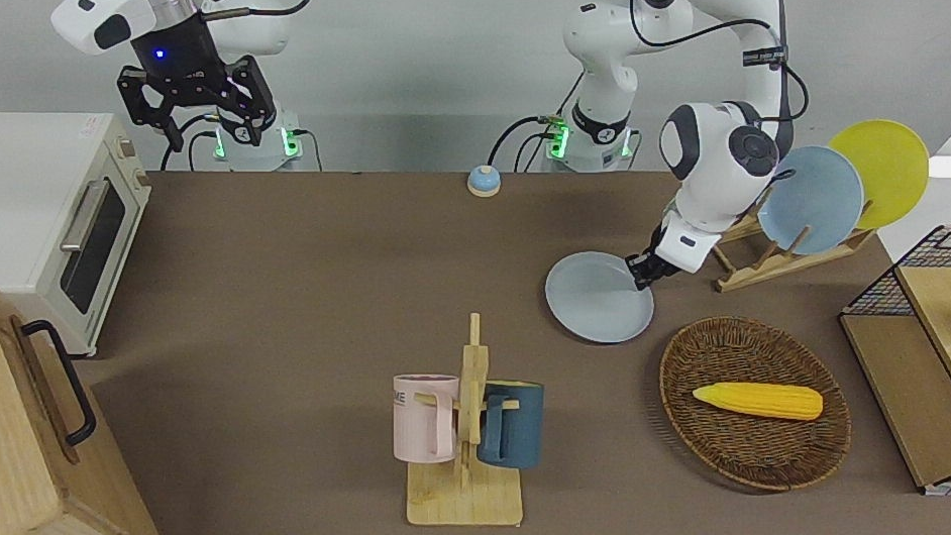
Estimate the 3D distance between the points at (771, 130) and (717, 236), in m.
0.16
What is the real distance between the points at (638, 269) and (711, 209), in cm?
18.9
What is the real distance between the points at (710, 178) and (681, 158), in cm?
5.6
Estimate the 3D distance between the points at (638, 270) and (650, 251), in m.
0.04
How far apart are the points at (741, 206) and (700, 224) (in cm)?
6.0
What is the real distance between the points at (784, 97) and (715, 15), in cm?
15.1
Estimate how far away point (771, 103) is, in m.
0.87
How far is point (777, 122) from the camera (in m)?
0.86
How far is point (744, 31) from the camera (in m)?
0.87
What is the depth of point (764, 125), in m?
0.86
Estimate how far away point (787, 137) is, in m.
0.87
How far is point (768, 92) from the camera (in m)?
0.87
